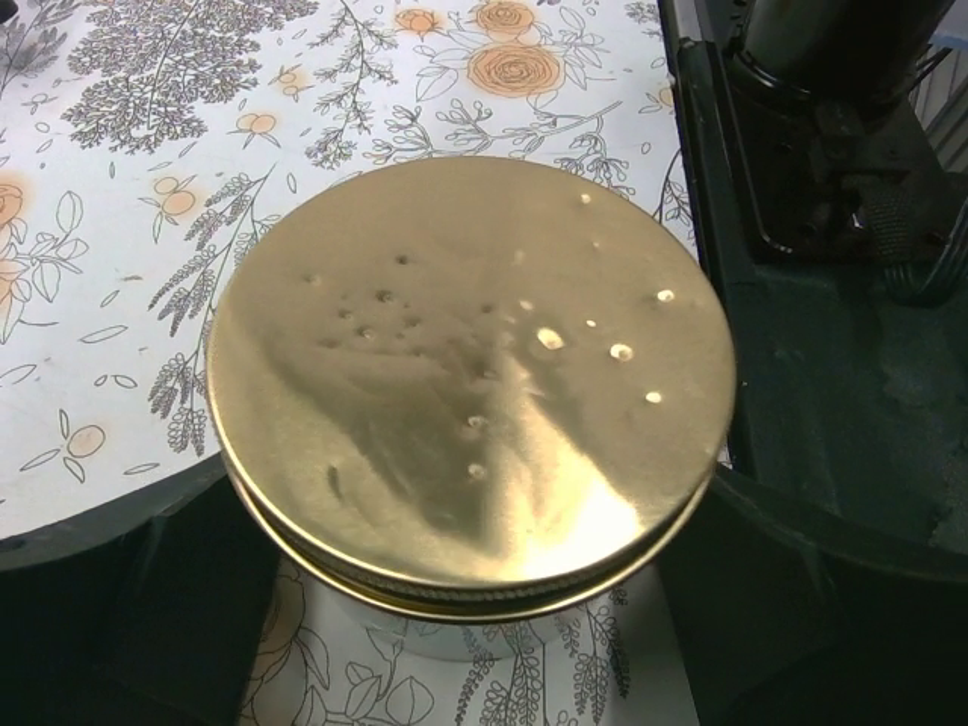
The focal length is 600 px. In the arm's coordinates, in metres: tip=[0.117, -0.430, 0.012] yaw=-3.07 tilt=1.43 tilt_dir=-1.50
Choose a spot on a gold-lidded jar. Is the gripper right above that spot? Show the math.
Gold-lidded jar: at (469, 378)
Going straight down, the gripper lands at: (466, 440)
Error right in the picture: about 0.001 m
Error up in the picture: about -0.019 m, after correcting for the viewing angle (in raw pixels, the point is above the landing spot)
Picture right, in the arm's axes = (cos(yaw), sin(yaw)) = (cos(-3.07), sin(-3.07)) = (-0.997, -0.072)
Picture up, in the arm's axes = (-sin(yaw), cos(yaw)) = (0.072, -0.997)
Move = error right * picture right + error up * picture up = 0.001 * (-0.997, -0.072) + (-0.019) * (0.072, -0.997) = (-0.002, 0.019) m
Goal = tip + move = (0.117, -0.430) + (-0.002, 0.019) = (0.115, -0.411) m
Length of the move = sqrt((-0.002)^2 + 0.019^2) = 0.019 m
Lined up (within 0.02 m)? 0.019 < 0.02, so yes
